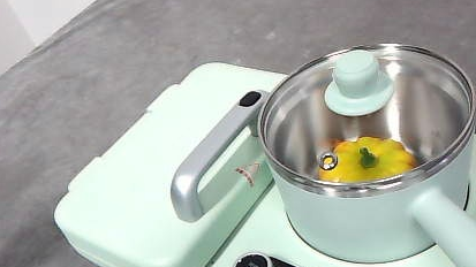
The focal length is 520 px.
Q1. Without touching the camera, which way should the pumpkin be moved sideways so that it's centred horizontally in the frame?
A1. Left.

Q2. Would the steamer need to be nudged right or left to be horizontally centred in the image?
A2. Left.

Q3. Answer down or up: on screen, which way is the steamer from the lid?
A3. Down.

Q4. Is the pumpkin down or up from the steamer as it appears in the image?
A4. Up.

